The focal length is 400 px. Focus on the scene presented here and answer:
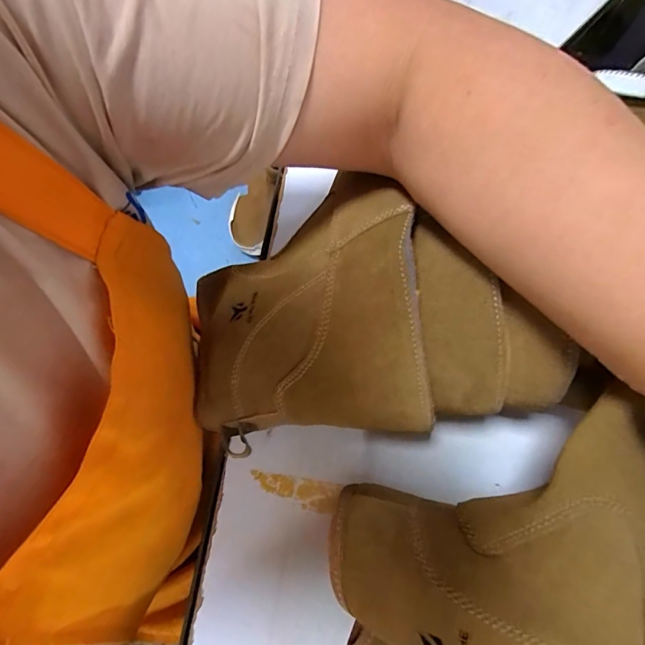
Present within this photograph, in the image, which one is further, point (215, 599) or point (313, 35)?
point (215, 599)

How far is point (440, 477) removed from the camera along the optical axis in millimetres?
293

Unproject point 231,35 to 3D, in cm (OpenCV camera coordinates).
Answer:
(-3.6, -11.3, 15.8)

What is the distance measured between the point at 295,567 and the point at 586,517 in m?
0.185

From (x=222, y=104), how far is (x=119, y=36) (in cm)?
4.2

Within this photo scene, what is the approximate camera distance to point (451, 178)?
170 millimetres

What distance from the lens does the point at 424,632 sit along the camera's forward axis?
0.173 metres

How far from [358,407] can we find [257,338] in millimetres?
72

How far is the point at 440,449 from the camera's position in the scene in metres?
0.296

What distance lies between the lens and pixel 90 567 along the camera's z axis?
0.659ft

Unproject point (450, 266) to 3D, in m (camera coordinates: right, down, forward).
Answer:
(0.066, -0.029, 0.208)

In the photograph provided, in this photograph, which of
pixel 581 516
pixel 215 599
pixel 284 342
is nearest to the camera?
pixel 581 516

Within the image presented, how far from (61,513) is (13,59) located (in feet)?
0.592

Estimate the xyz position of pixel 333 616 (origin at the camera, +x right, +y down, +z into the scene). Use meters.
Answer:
(0.007, 0.195, 0.265)

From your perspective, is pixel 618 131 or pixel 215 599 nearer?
pixel 618 131

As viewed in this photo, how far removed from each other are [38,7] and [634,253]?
22.3cm

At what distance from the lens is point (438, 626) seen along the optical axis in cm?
17.2

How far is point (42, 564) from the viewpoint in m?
0.178

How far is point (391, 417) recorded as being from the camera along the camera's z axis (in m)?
0.226

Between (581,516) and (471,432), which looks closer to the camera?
(581,516)

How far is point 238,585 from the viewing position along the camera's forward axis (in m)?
0.272

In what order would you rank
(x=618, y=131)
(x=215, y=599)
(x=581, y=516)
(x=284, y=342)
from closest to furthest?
(x=618, y=131) → (x=581, y=516) → (x=284, y=342) → (x=215, y=599)

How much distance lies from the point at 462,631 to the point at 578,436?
0.098 m
